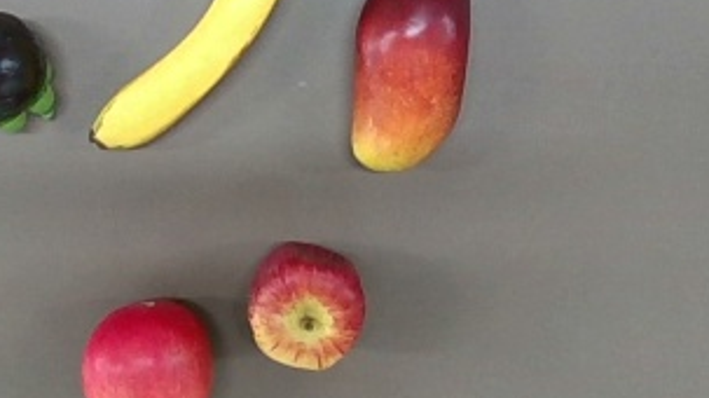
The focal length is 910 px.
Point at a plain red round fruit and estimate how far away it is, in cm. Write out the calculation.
Pixel: (146, 359)
Edges: (83, 374), (211, 374)
Span in pixels = 211 - 83 = 128 px
True span ~ 7.2 cm
Depth = focal length * true span / span in pixels = 910 * 7.2 / 128 = 51.2 cm
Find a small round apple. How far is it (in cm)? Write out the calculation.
Pixel: (307, 305)
Edges: (306, 244), (306, 368)
Span in pixels = 368 - 244 = 124 px
True span ~ 6.9 cm
Depth = focal length * true span / span in pixels = 910 * 6.9 / 124 = 50.6 cm
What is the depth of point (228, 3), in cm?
50.2
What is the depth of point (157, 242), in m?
0.556
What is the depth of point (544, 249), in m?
0.556
